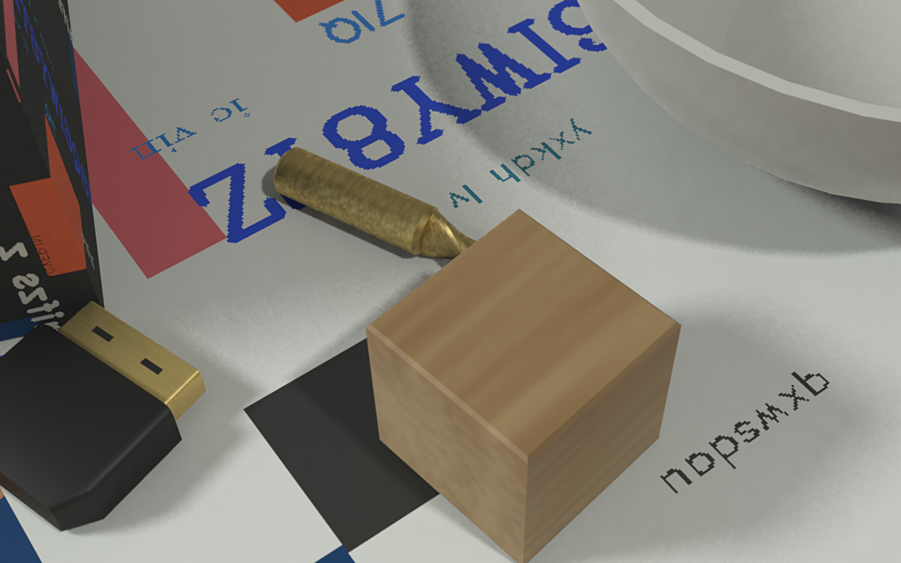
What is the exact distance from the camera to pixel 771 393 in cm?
23.0

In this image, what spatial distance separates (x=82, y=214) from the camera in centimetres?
24.3

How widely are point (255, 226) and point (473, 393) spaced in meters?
0.086

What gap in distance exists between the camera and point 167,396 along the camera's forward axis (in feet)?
0.728

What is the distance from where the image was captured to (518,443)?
0.184m

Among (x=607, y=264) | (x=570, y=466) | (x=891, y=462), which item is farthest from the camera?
(x=607, y=264)

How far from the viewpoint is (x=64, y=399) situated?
22.0cm

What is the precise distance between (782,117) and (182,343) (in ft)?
0.384

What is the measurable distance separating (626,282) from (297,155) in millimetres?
71

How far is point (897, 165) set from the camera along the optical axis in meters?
0.208

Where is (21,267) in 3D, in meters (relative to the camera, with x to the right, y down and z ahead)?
(-0.077, -0.002, 0.227)

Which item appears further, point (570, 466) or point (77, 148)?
point (77, 148)

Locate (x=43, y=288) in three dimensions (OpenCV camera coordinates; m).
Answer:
(-0.075, 0.001, 0.232)

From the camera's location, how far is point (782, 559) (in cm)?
21.0

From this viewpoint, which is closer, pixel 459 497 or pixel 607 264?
pixel 459 497

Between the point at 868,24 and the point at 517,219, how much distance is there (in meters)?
0.122

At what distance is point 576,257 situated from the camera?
0.206m
